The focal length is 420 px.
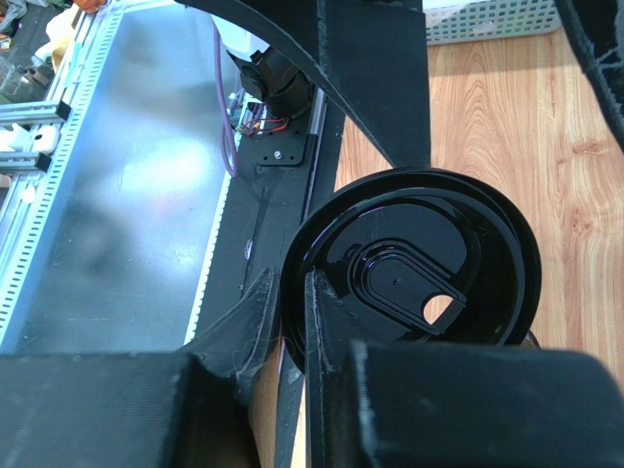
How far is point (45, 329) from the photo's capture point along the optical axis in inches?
24.14

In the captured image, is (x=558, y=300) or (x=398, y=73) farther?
(x=558, y=300)

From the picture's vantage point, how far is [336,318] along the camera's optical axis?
9.8 cm

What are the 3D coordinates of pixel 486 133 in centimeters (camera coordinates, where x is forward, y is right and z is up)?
(51.7, 21.1, 12.2)

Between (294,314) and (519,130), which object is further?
(519,130)

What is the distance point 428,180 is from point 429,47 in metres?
0.523

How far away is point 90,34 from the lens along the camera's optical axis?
0.831m

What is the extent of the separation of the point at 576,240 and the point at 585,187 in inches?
2.44

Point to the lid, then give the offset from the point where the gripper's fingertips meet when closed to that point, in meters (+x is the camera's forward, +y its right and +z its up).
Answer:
(415, 258), offset (-0.001, 0.044, 0.008)

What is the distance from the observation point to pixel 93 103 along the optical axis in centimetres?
75.9

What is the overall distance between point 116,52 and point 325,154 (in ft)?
1.690

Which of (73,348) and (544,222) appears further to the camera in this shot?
(73,348)

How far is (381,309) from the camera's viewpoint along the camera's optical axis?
15.2 cm

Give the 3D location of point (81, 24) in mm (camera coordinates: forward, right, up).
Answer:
(852, -487, 443)

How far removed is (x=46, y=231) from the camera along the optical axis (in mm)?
681

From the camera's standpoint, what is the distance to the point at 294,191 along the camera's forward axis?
0.566 meters

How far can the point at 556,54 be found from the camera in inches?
20.65

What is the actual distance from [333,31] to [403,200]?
6.8cm
